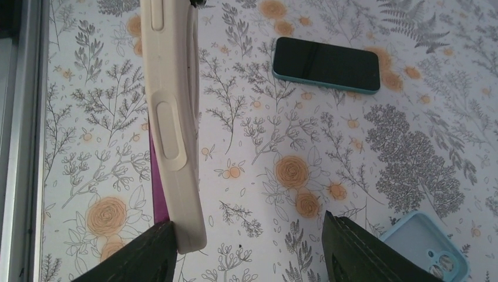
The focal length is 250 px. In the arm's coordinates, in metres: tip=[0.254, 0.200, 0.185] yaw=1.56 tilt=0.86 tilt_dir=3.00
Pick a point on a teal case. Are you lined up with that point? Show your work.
Teal case: pixel (420, 239)
Going straight down, the gripper lands at: (232, 245)
Offset right in the image ≈ 0.204 m
Offset up in the image ≈ 0.005 m
Image right, in the arm's axes = (cos(yaw), sin(yaw)) = (cos(1.56), sin(1.56)) = (0.011, 1.000)
Image up, in the arm's axes = (-sin(yaw), cos(yaw)) = (-1.000, 0.011)
Move = offset right × image right + offset up × image up = 0.204 × (0.011, 1.000) + 0.005 × (-1.000, 0.011) = (-0.003, 0.204) m
New position = tip + move = (0.254, 0.200) + (-0.003, 0.204) = (0.251, 0.404) m
Distance to move = √((-0.003)² + 0.204²) = 0.204 m
Lined up (within 0.02 m)? 0.204 ≥ 0.02, so no
